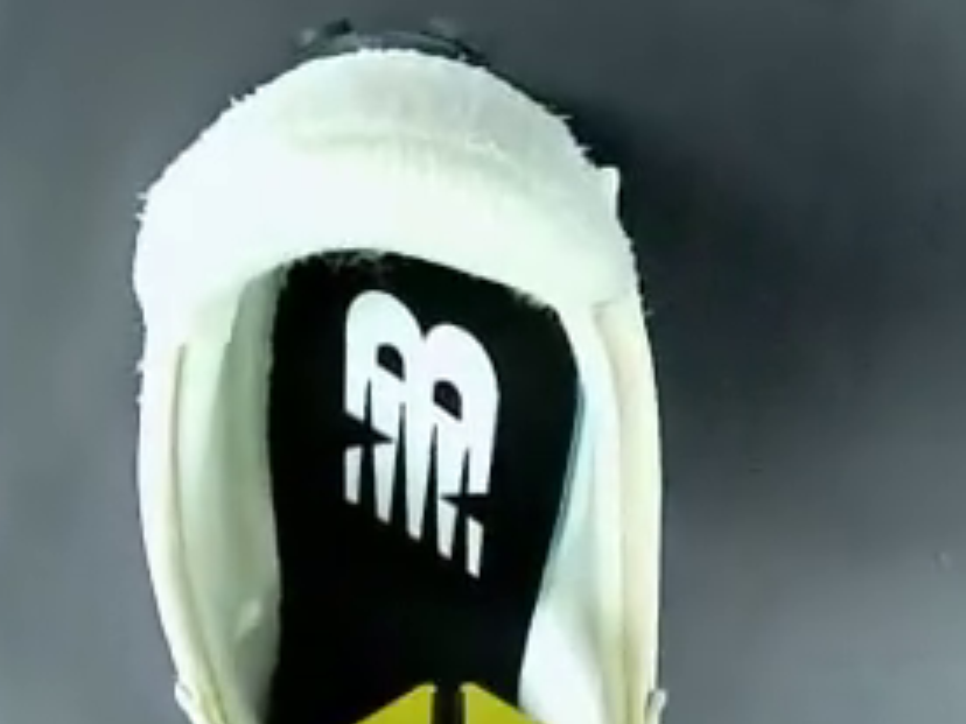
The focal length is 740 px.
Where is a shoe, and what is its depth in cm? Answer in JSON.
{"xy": [404, 477], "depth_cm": 14.4}
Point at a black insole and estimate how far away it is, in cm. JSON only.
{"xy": [418, 382], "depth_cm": 13.7}
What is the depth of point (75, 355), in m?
0.173
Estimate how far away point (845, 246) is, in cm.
16.8
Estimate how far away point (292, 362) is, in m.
0.132
